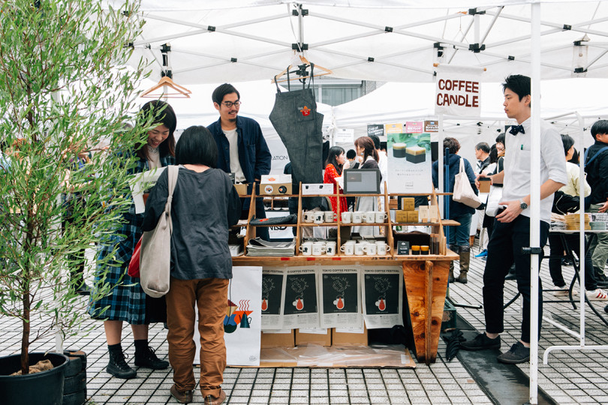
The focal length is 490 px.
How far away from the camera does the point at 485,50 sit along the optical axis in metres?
6.93

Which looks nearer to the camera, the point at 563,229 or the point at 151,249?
the point at 151,249

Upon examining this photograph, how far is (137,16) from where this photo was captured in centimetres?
284

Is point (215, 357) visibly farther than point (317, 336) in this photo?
No

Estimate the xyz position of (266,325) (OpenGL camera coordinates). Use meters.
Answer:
(-0.32, -1.02, -4.07)

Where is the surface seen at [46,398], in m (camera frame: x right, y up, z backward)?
(-1.26, -0.97, -2.41)

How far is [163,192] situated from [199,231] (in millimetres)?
332

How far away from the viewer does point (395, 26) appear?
20.7 ft

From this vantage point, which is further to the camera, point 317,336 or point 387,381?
point 317,336

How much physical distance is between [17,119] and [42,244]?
606 mm

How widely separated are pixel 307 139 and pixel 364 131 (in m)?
9.46

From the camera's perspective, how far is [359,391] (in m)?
3.38

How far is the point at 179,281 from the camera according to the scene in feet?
10.3

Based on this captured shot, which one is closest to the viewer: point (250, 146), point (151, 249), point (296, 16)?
point (151, 249)

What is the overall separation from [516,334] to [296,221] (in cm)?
241

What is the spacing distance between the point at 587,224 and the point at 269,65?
455 centimetres

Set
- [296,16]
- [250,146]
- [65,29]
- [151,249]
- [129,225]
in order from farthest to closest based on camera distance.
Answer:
[296,16]
[250,146]
[129,225]
[151,249]
[65,29]

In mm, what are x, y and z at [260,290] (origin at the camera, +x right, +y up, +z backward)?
(-342, -688, -3818)

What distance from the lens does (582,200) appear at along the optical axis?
3.89 metres

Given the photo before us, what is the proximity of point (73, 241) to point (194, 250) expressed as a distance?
788mm

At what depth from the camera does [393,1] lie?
3.07 m

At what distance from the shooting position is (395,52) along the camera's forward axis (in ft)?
23.2

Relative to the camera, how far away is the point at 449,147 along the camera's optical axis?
23.6 ft
